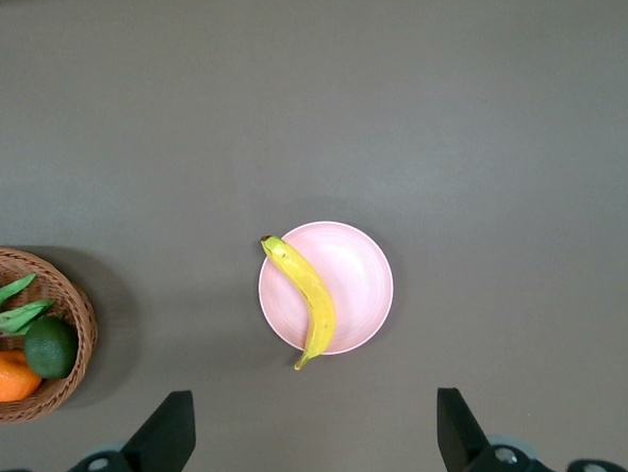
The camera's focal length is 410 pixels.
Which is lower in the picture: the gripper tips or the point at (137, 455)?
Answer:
In the picture, the point at (137, 455) appears lower than the gripper tips.
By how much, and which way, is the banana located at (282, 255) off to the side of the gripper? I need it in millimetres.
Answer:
Looks like 70 mm to the left.
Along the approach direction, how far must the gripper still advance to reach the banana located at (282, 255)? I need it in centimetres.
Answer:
About 41.5 cm, forward only.
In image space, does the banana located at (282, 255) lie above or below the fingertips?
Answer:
In the image, the banana located at (282, 255) is above the fingertips.
